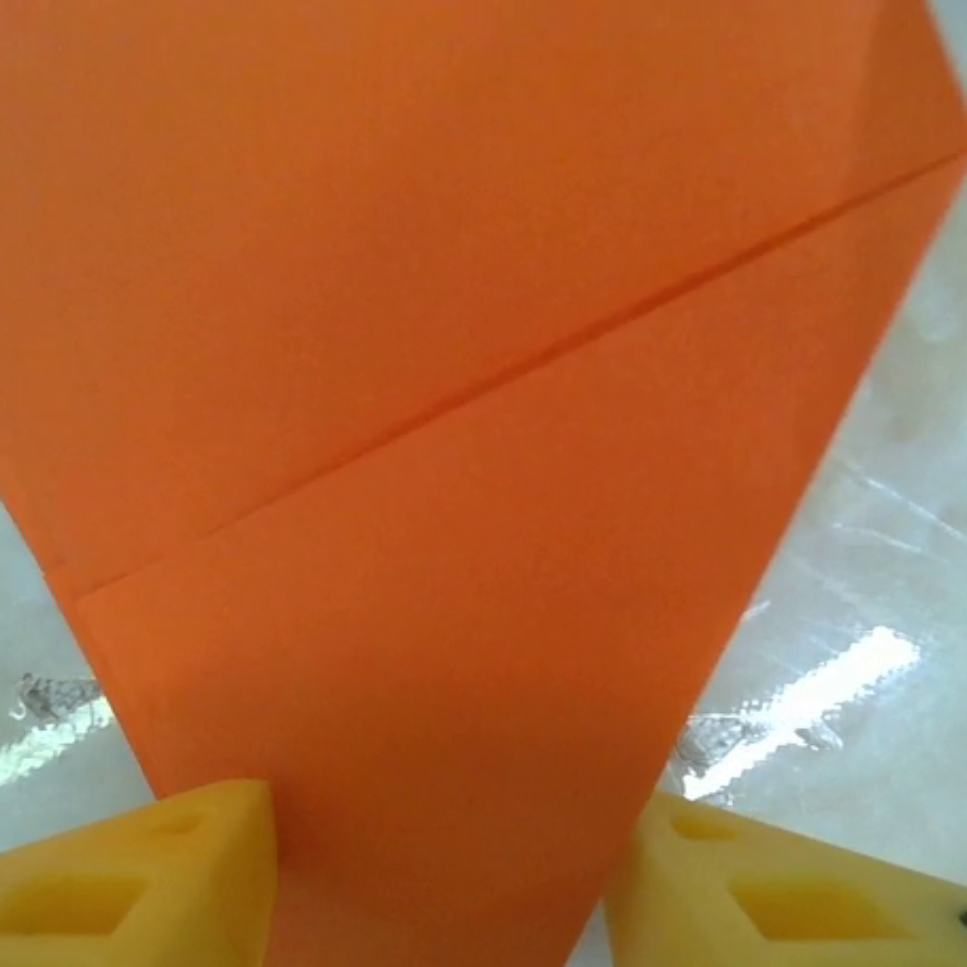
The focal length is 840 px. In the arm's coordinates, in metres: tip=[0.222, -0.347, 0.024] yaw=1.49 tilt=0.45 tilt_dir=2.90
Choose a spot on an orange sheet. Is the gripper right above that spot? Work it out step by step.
Orange sheet: pixel (473, 584)
Where the gripper would land: (440, 824)
Offset right in the image ≈ 0.002 m
Offset up in the image ≈ 0.028 m
Image right, in the arm's axes = (cos(yaw), sin(yaw)) = (cos(1.49), sin(1.49)) = (0.081, 0.997)
Image up, in the arm's axes = (-sin(yaw), cos(yaw)) = (-0.997, 0.081)
Move = offset right × image right + offset up × image up = 0.002 × (0.081, 0.997) + 0.028 × (-0.997, 0.081) = (-0.028, 0.004) m
Target = tip + move = (0.222, -0.347) + (-0.028, 0.004) = (0.194, -0.343) m
Distance to move = √((-0.028)² + 0.004²) = 0.028 m
Lined up (within 0.02 m)? 0.028 ≥ 0.02, so no
